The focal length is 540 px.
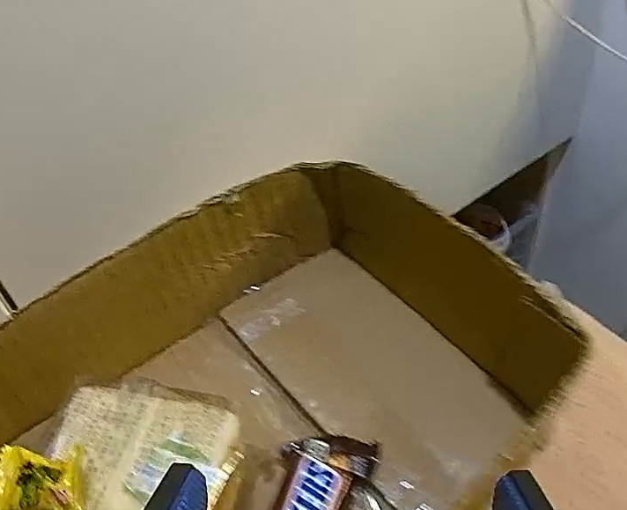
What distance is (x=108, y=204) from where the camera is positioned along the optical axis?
286mm

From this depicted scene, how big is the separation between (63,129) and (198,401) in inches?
5.92

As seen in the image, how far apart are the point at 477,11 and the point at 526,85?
0.13 metres

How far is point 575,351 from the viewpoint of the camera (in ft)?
0.59

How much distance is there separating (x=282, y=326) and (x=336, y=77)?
0.18 m

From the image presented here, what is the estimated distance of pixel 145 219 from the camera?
0.31 metres

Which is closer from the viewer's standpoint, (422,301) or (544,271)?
(422,301)

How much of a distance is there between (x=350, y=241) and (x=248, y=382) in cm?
9.7

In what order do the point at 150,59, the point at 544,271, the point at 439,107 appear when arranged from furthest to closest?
1. the point at 544,271
2. the point at 439,107
3. the point at 150,59

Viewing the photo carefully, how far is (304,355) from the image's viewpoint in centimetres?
25.4

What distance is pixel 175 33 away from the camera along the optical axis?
26.1 cm

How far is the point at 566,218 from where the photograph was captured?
0.70 metres

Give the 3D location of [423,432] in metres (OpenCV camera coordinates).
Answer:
(0.046, 0.074, 0.218)

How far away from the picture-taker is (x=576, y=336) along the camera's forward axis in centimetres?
17.8

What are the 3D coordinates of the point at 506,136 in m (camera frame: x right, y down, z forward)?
(0.195, -0.126, 0.529)

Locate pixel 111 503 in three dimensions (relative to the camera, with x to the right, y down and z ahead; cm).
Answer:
(-7.5, 8.7, 17.2)

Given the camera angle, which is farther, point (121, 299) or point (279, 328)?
point (279, 328)

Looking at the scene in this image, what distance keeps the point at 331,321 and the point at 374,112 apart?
188 mm

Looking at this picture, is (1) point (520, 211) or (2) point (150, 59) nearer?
(2) point (150, 59)

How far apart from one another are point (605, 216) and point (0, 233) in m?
0.67

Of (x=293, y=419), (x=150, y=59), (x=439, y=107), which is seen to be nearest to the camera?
(x=293, y=419)

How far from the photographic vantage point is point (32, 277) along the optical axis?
0.891 feet

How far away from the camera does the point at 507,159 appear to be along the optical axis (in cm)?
55.6
